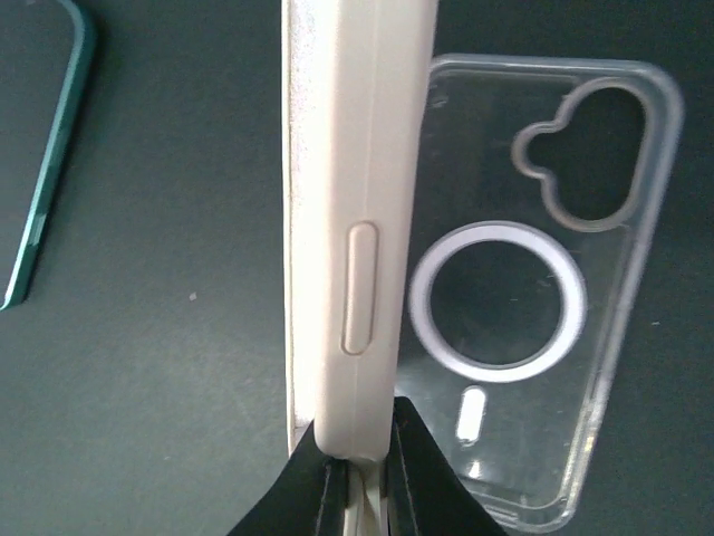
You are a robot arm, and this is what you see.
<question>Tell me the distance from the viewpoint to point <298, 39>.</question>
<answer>Roughly 9 cm.</answer>
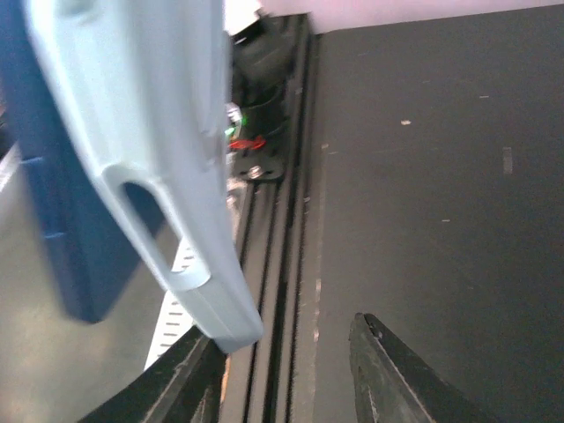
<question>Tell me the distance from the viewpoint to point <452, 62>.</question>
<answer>Roughly 52 cm.</answer>
